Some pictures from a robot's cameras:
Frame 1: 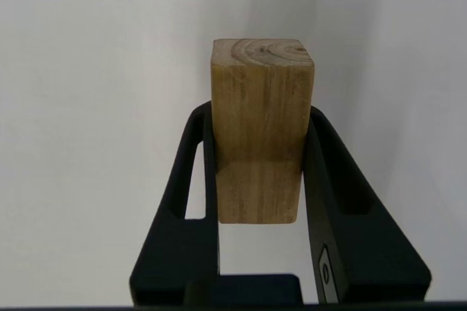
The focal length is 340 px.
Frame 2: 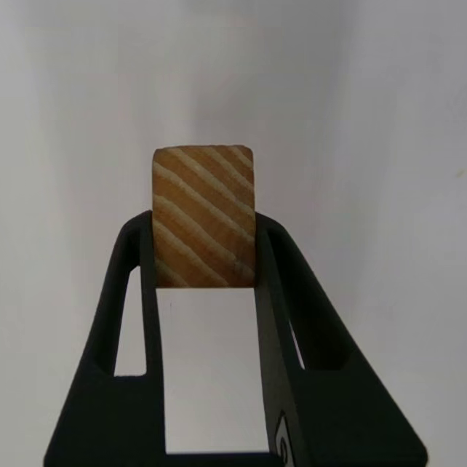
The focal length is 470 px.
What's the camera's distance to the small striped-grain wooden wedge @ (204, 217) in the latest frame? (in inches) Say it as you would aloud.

Five inches.

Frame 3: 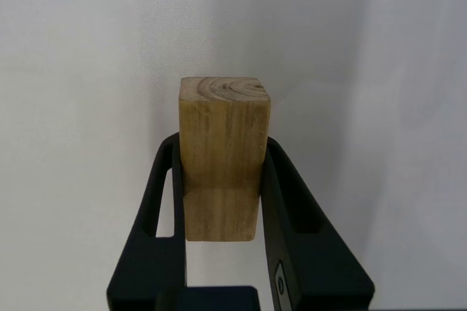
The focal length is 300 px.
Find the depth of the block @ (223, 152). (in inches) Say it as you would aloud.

Four inches.

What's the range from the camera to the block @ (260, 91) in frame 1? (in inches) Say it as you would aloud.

Four inches.

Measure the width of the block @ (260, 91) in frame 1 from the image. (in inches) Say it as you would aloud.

One inch.

